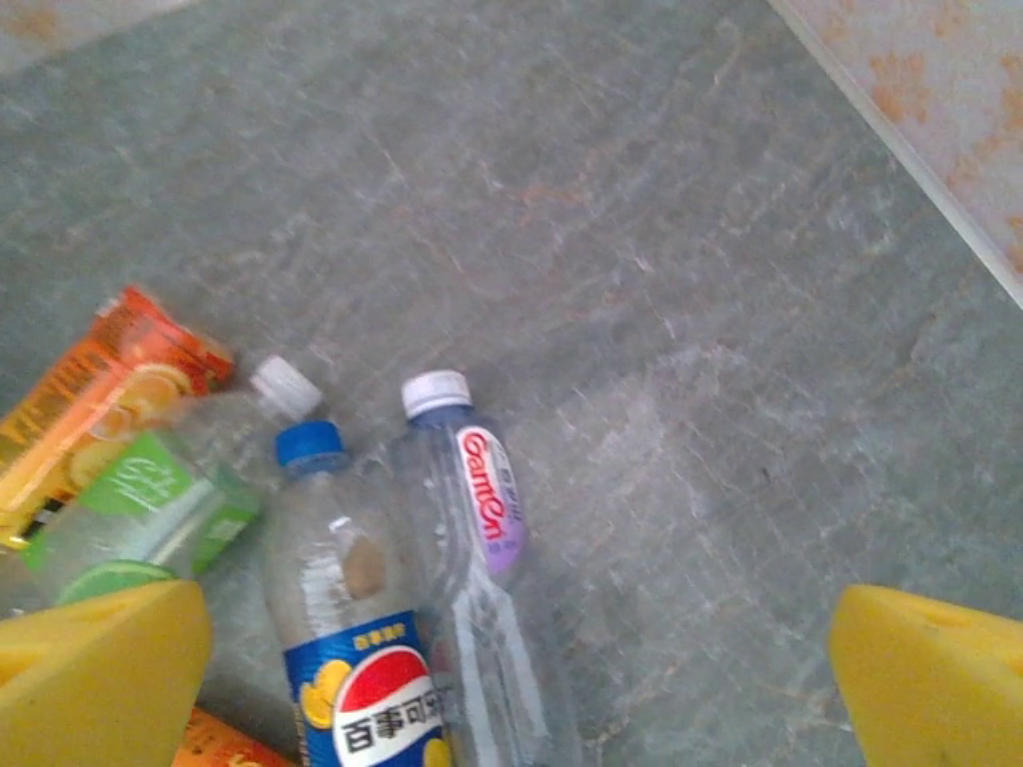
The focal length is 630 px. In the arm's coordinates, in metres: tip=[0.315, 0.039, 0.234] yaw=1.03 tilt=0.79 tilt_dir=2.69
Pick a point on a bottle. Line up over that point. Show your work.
Bottle: pixel (485, 606)
Spot straight below the gripper: (563, 599)
Error right in the picture ≈ -0.032 m
Error up in the picture ≈ -0.002 m
Picture right, in the arm's axes = (cos(yaw), sin(yaw)) = (cos(1.03), sin(1.03)) = (0.515, 0.857)
Picture up, in the arm's axes = (-sin(yaw), cos(yaw)) = (-0.857, 0.515)
Move = error right × picture right + error up × picture up = -0.032 × (0.515, 0.857) + (-0.002) × (-0.857, 0.515) = (-0.015, -0.028) m
Goal = tip + move = (0.315, 0.039) + (-0.015, -0.028) = (0.300, 0.011) m
Length of the move = √((-0.015)² + (-0.028)²) = 0.032 m
Lined up before the move (within 0.02 m)? 0.032 ≥ 0.02, so no
